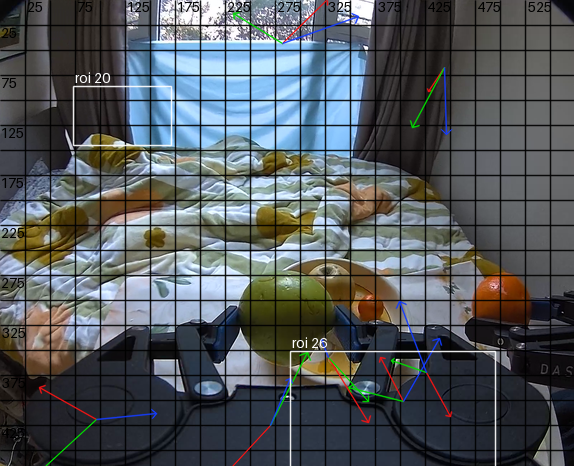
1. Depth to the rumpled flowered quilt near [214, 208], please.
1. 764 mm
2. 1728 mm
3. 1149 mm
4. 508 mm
1. 764 mm
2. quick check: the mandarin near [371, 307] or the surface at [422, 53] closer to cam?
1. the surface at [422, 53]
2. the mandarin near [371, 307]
2. the mandarin near [371, 307]
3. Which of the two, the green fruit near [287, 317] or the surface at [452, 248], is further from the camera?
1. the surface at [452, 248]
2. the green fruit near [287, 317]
1. the surface at [452, 248]
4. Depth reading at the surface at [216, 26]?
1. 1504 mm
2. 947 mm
2. 947 mm
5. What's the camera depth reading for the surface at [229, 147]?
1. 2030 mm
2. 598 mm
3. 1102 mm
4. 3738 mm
3. 1102 mm
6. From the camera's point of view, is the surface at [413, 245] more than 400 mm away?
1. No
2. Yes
2. Yes
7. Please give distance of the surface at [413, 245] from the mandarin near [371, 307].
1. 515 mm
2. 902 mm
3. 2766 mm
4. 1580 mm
1. 515 mm
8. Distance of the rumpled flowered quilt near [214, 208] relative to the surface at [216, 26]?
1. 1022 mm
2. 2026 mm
1. 1022 mm
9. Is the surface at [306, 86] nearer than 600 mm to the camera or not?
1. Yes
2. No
2. No
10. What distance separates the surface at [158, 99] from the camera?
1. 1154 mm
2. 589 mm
1. 1154 mm
